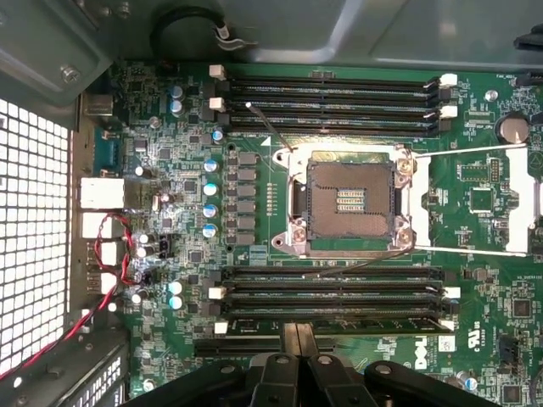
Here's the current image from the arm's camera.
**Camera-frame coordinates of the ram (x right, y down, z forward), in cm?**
(6.4, 7.3, 20.8)

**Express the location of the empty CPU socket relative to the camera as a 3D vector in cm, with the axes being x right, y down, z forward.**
(5.1, -0.4, 22.4)

